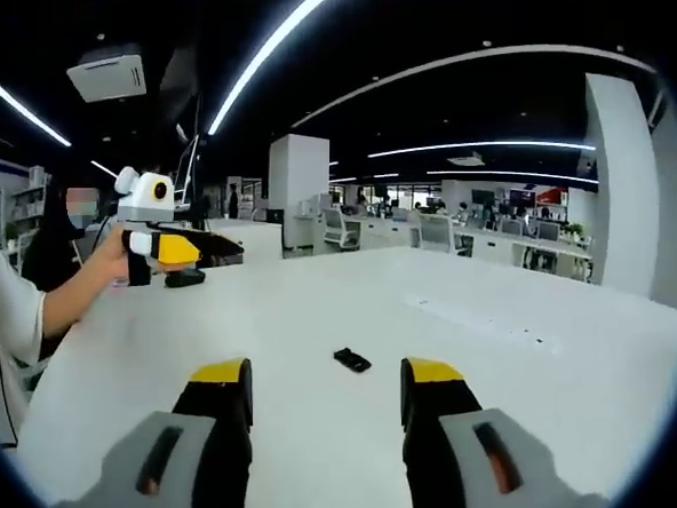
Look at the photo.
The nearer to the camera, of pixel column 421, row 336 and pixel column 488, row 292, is pixel column 421, row 336.
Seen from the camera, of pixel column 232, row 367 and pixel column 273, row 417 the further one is pixel column 273, row 417.
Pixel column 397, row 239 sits 274.4 cm from the camera.
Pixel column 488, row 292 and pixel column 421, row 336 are 29.2 cm apart.
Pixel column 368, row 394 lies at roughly 20.0 cm from the camera.
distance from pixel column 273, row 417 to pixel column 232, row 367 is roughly 11.2 cm
